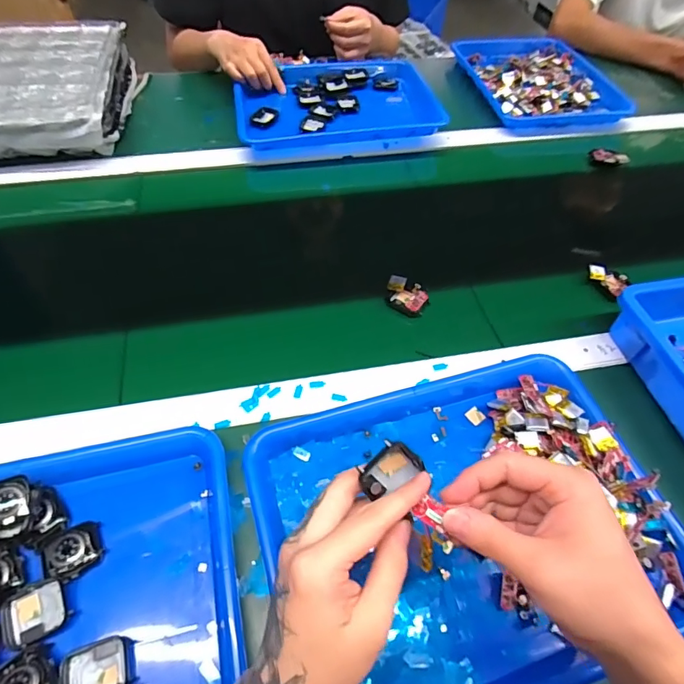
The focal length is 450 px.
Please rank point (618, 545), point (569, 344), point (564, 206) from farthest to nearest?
point (564, 206), point (569, 344), point (618, 545)

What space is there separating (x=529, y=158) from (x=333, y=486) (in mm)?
714

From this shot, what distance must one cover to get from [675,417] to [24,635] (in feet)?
1.91

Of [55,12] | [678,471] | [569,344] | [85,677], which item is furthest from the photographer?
[55,12]

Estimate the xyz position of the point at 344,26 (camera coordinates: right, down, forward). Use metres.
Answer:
(0.005, -0.538, 0.762)

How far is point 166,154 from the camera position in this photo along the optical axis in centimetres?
68.2

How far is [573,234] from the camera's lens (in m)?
1.29

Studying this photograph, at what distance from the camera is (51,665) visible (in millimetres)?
305

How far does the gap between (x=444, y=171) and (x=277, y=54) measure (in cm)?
39.4

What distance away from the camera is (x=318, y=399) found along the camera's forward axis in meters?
0.45

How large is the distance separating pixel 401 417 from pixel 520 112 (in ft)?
2.05

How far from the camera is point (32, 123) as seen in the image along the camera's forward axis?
610mm

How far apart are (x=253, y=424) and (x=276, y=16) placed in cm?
80.9

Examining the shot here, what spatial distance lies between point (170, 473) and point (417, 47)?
1.63 metres

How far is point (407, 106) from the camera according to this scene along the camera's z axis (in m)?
0.77

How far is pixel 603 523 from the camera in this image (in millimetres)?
241

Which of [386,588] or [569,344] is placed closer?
[386,588]

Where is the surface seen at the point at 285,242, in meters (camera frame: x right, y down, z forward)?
(-0.140, -0.246, 1.109)

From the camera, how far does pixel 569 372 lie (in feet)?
1.46

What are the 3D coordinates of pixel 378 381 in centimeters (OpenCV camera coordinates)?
(3.9, 4.2, 47.3)

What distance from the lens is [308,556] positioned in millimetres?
232

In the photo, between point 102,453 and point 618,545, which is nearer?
point 618,545
